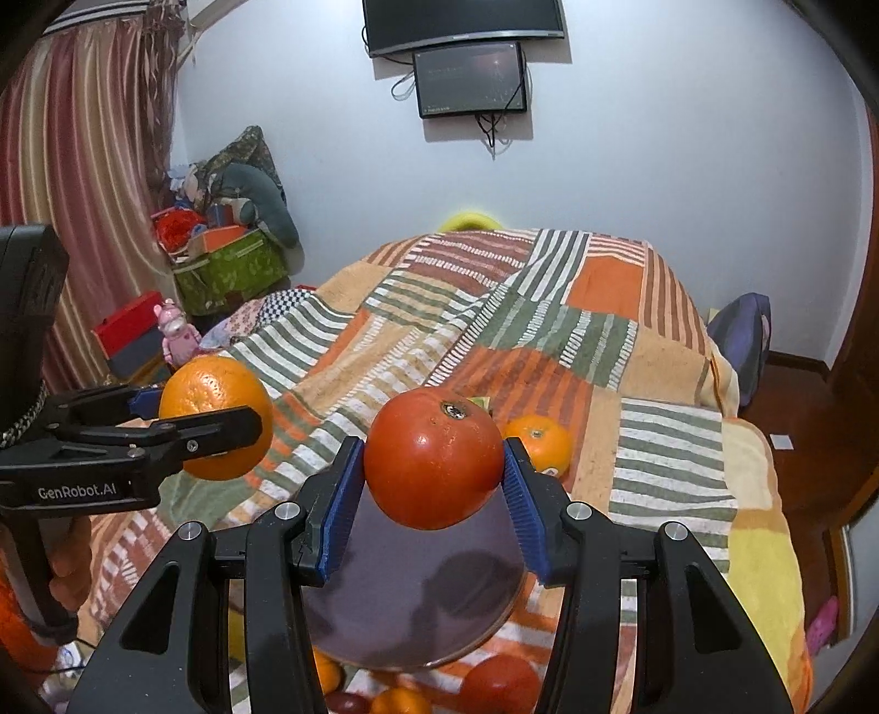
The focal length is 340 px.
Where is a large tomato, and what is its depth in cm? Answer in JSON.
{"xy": [434, 450], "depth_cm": 9.5}
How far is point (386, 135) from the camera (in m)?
1.127
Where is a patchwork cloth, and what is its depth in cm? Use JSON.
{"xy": [578, 328], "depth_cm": 40.7}
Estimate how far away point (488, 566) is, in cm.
20.3
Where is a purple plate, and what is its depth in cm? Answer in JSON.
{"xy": [410, 598], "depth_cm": 19.1}
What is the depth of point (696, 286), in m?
1.070
